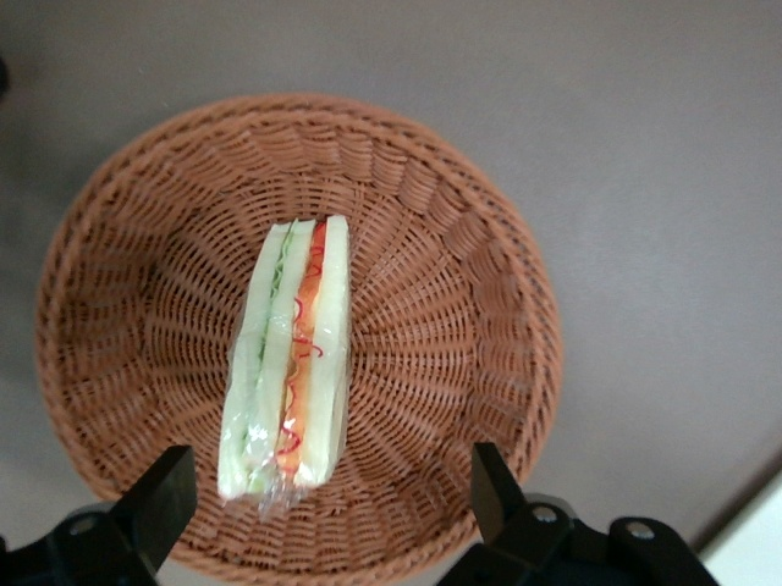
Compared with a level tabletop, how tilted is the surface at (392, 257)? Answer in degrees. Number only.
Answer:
5
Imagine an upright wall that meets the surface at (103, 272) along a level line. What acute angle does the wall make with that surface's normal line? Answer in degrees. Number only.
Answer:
57
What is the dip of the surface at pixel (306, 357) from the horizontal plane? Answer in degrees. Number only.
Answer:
41
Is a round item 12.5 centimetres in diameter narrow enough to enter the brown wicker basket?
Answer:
Yes.
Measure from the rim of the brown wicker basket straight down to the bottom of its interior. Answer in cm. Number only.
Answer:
4.6
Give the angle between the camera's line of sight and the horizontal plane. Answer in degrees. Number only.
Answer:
80
